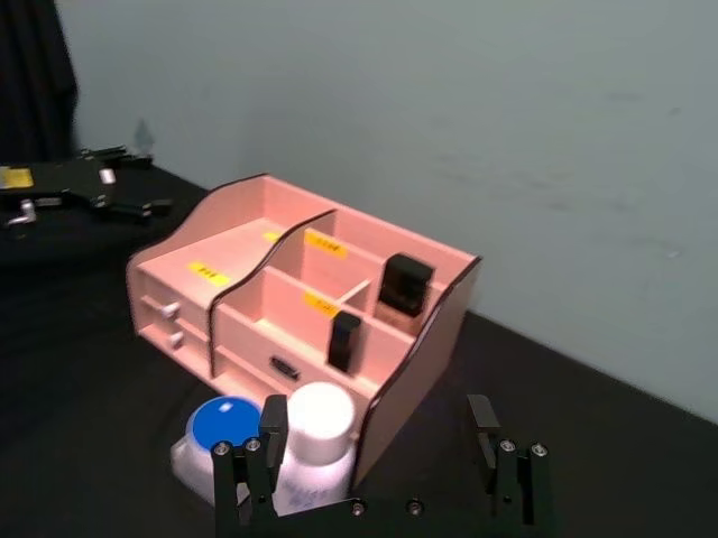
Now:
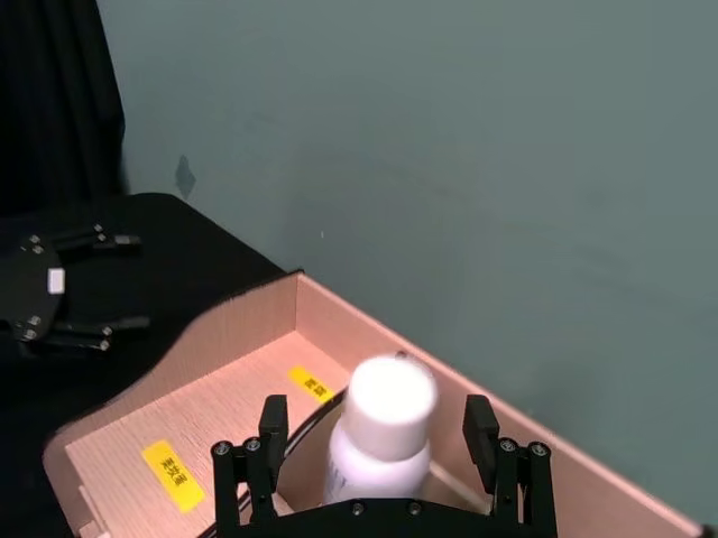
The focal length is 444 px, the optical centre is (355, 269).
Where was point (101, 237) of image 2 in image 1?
[125, 154]
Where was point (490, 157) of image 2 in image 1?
[381, 103]
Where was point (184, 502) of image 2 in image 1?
[218, 283]
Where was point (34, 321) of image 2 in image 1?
[102, 197]
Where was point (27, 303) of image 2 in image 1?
[94, 186]
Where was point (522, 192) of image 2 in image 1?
[401, 124]
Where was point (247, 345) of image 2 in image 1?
[235, 221]
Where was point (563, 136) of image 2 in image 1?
[421, 87]
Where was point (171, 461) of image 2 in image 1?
[204, 269]
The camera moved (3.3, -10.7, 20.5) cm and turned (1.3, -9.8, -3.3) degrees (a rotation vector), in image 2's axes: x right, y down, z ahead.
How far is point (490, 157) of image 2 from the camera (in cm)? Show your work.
In image 1: (381, 103)
Lens distortion: small
Without the rotation = (381, 103) rotated by (-1.3, 9.8, 3.3) degrees = (468, 114)
Disparity in y = 114 − 157 = -43 px
Pixels from centre = 114 − 269 = -155 px
Depth = (focal length × move down − pixels from centre × move ahead) ÷ disparity = (444 × (-10.7) − (-155) × 20.5) ÷ (-43) = (-4750.8 − (-3177.5)) ÷ (-43) = -1573.3 ÷ (-43) = 36.6 cm
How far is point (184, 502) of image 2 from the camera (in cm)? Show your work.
In image 1: (218, 283)
Lens distortion: small
Without the rotation = (218, 283) rotated by (-1.3, 9.8, 3.3) degrees = (297, 287)
Disparity in y = 287 − 502 = -215 px
Pixels from centre = 287 − 269 = 18 px
Depth = (focal length × move down − pixels from centre × move ahead) ÷ disparity = (444 × (-10.7) − 18 × 20.5) ÷ (-215) = (-4750.8 − 369) ÷ (-215) = -5119.8 ÷ (-215) = 23.8 cm
